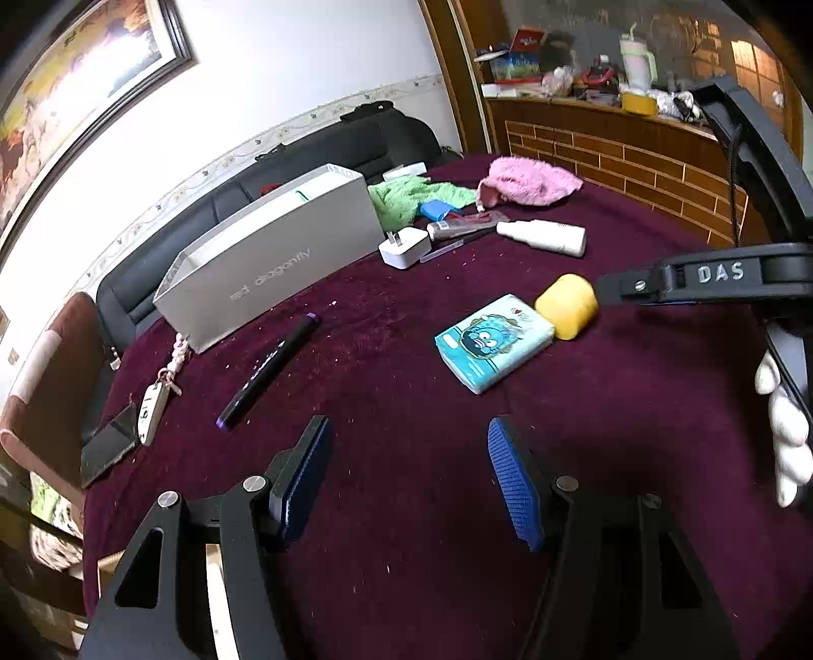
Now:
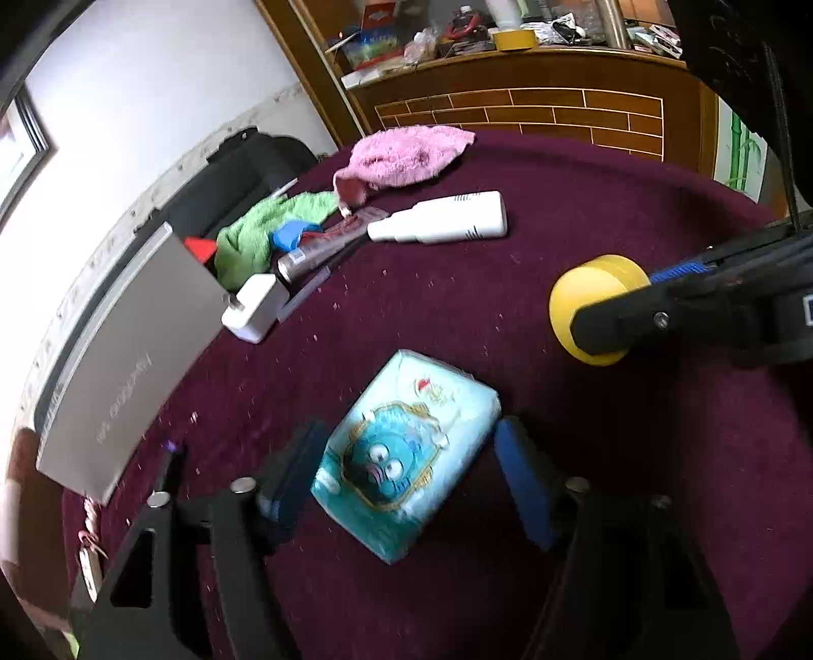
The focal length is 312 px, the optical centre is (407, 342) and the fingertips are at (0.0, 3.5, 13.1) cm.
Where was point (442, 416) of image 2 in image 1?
[524, 326]
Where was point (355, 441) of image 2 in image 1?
[473, 326]
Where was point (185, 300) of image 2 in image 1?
[350, 224]
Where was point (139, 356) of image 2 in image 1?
[302, 249]
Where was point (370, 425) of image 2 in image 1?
[483, 322]
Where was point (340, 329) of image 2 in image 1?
[464, 278]
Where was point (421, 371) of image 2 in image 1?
[518, 305]
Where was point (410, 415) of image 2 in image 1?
[506, 322]
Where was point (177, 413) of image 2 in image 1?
[315, 298]
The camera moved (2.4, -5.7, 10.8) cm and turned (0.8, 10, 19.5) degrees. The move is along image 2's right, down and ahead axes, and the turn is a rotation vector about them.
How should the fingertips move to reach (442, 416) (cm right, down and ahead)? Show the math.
In image 1: (524, 326)
Lens distortion: small
Corrected for the turn = (524, 326) rotated by (-0.8, -10, -19.5) degrees = (455, 303)
Parallax in y = 303 - 416 = -113 px
Pixels from centre = 303 - 342 = -39 px
Depth = (focal length · move down - pixels from centre · move ahead) / parallax = (312 · (-5.7) - (-39) · 10.8) / (-113) = (-1778.4 - (-421.2)) / (-113) = -1357.2 / (-113) = 12.0 cm
Right of the camera = (x - centre x) · depth / focal length = (442 - 407) · 12.0 / 312 = 1.3 cm
Down from the camera = (y - centre y) · depth / focal length = (416 - 342) · 12.0 / 312 = 2.8 cm
Offset = (right, down, depth) - fingertips = (1.3, 2.8, 12.0) - (0.0, 3.5, 13.1) = (1.3, -0.7, -1.1) cm
Is that point where the fingertips would close? yes
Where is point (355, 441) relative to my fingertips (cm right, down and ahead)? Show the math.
In image 1: (473, 326)
Lens distortion: small
Corrected for the turn = (473, 326) rotated by (-0.8, -10, -19.5) degrees = (410, 319)
Parallax in y = 319 - 441 = -122 px
Pixels from centre = 319 - 342 = -23 px
Depth = (focal length · move down - pixels from centre · move ahead) / parallax = (312 · (-5.7) - (-23) · 10.8) / (-122) = (-1778.4 - (-248.4)) / (-122) = -1530 / (-122) = 12.5 cm
Right of the camera ≈ -2.2 cm
Down from the camera ≈ 4.1 cm
Offset = (right, down, depth) - fingertips = (-2.2, 4.1, 12.5) - (0.0, 3.5, 13.1) = (-2.2, 0.6, -0.6) cm
Is that point where the fingertips would close? maybe
